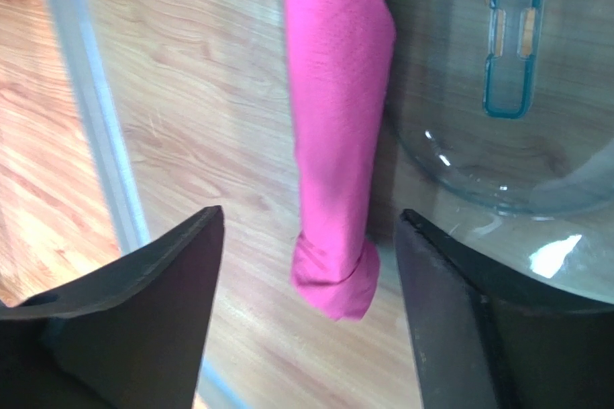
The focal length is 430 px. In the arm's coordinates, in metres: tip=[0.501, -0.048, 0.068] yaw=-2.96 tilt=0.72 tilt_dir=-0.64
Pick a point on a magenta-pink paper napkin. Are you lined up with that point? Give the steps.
Magenta-pink paper napkin: pixel (333, 127)
Where the gripper would land if lowered vertically: (320, 204)
Error right in the picture ~ 0.006 m
Error up in the picture ~ 0.030 m
Picture right, in the arm's axes = (cos(yaw), sin(yaw)) = (cos(-2.96), sin(-2.96)) = (-0.984, -0.181)
Picture up, in the arm's axes = (-sin(yaw), cos(yaw)) = (0.181, -0.984)
Move = error right * picture right + error up * picture up = 0.006 * (-0.984, -0.181) + 0.030 * (0.181, -0.984) = (0.000, -0.031) m
New position = tip + move = (0.501, -0.048) + (0.000, -0.031) = (0.501, -0.079) m
Distance to move = sqrt(0.000**2 + (-0.031)**2) = 0.031 m
Lined up (within 0.02 m)? 0.031 >= 0.02, so no
